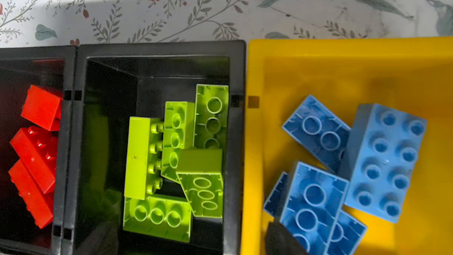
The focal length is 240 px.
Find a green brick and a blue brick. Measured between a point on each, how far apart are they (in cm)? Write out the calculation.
Green brick: at (159, 216), depth ≈ 22.1 cm
Blue brick: at (385, 139), depth ≈ 14.9 cm
Offset across the image ≈ 16.8 cm
Depth offset = 22.1 − 14.9 = 7.2 cm
Distance = √(offset across the image² + depth offset²) = √(16.8² + 7.2²) = 18.3 cm
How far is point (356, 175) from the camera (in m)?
0.15
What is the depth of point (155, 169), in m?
0.21
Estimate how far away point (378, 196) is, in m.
0.15
